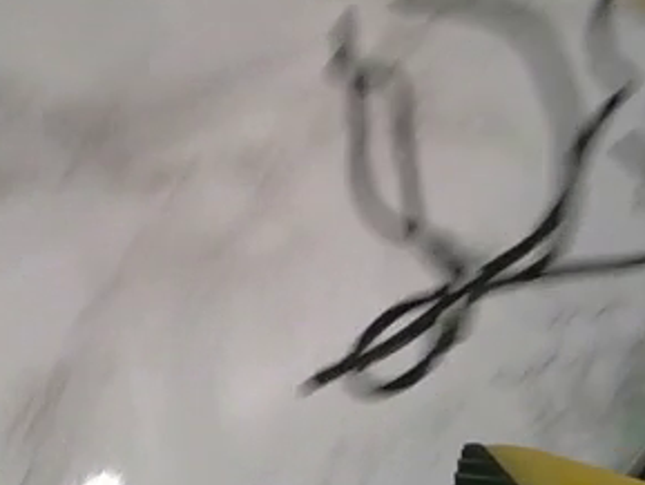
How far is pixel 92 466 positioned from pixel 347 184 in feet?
0.43

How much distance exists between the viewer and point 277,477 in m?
0.26

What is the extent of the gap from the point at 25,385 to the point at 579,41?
12.88 inches

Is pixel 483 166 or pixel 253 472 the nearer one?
pixel 253 472

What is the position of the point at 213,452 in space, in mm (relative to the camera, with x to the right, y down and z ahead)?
(-31, 59, 246)

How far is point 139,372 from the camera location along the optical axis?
0.752 feet

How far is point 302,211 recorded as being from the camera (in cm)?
28.2

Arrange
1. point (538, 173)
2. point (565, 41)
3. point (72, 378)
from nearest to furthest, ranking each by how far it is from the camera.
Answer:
point (72, 378), point (538, 173), point (565, 41)

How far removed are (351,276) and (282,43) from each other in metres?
0.08

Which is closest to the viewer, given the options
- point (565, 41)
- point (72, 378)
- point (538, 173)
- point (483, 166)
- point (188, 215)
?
point (72, 378)

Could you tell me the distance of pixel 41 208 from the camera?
0.21 metres

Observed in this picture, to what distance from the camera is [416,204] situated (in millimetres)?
327

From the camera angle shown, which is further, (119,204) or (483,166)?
(483,166)

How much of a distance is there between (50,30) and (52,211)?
0.156 ft

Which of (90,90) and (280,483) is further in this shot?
(280,483)

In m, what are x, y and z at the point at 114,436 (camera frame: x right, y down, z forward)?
(-0.054, 0.050, 0.222)

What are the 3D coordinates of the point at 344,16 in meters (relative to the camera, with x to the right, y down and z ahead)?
(0.007, -0.079, 0.306)

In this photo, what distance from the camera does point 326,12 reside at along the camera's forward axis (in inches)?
11.83

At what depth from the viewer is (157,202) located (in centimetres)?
23.9

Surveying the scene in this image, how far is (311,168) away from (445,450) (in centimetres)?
11.6

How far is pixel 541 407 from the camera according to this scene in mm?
378

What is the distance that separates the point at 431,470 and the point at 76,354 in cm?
15.3

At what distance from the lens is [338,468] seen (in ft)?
0.93
